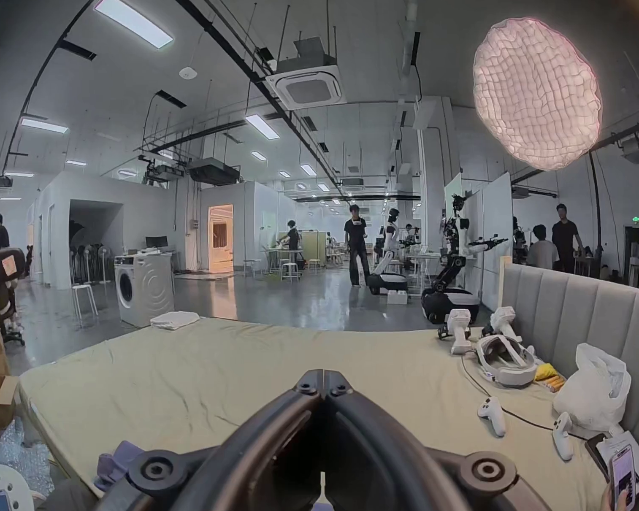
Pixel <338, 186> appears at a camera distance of 7.79 m.
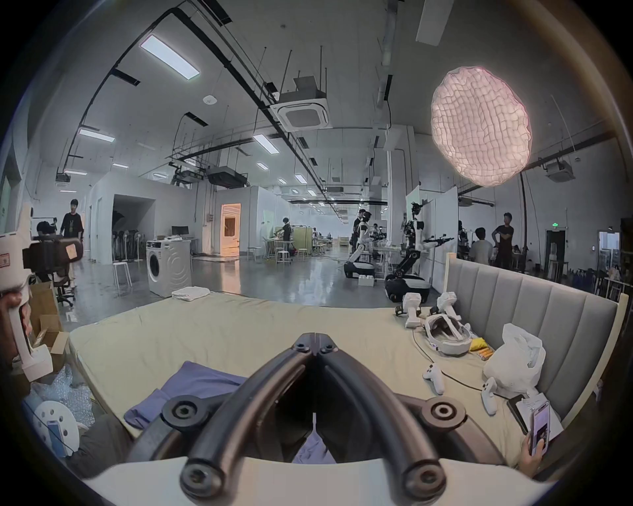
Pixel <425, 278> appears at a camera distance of 3.58 m.
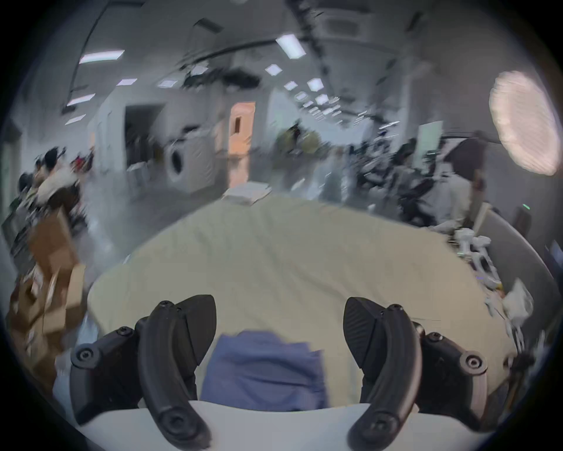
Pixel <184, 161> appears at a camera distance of 1.87 m.
